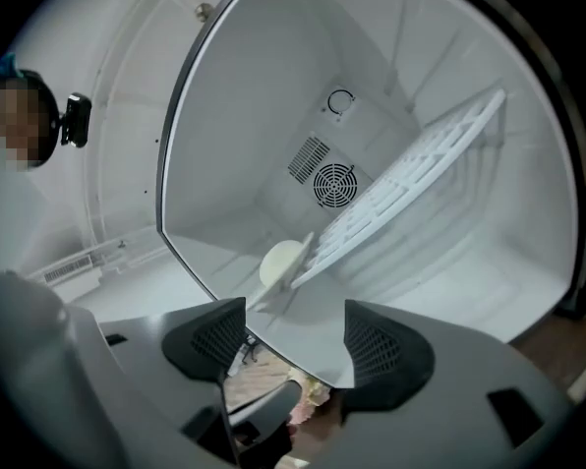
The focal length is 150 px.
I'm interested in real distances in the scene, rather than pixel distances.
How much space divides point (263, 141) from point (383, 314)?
27.1 centimetres

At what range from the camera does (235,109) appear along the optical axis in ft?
0.443

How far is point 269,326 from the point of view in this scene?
214 millimetres

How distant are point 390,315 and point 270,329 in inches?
8.14

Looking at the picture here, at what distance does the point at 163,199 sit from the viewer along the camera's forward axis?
161mm

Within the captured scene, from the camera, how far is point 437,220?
205mm

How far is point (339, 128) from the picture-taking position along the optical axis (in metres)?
0.219

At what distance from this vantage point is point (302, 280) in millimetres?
141

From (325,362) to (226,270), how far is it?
9.44 inches

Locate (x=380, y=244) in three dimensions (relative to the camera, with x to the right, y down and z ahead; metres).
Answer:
(0.176, 0.021, 0.273)

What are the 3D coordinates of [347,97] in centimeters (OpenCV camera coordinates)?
(9.1, -23.3, 18.8)

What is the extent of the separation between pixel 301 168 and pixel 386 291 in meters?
0.327

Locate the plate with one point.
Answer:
(282,261)

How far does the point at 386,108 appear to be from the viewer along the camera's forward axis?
6.60 inches

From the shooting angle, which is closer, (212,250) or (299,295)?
(212,250)

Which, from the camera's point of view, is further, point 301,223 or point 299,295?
point 301,223

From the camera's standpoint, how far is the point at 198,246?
0.224m

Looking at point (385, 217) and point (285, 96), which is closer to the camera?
point (385, 217)
